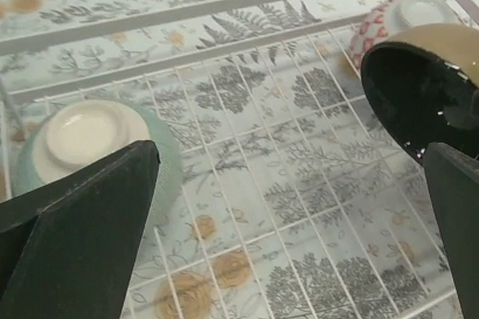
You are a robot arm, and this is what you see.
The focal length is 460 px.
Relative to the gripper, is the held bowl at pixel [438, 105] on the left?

Nope.

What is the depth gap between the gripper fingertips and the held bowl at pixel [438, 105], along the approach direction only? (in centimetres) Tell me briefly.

Estimated 10.4cm.

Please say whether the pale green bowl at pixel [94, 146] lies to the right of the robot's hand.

Nope.

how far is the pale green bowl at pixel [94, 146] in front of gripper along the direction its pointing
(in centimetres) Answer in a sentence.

It's 7.3cm.

